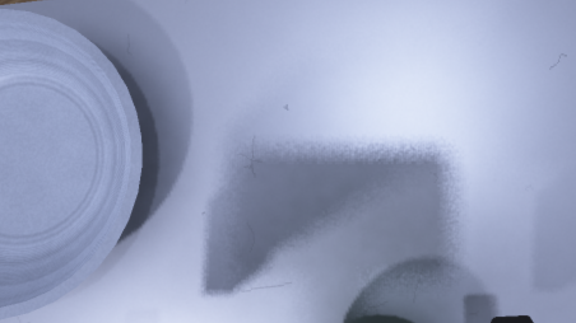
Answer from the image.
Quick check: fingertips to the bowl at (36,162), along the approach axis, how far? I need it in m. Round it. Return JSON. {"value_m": 0.05}
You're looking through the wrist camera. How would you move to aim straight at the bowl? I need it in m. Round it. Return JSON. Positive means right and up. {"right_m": -0.08, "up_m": 0.04}
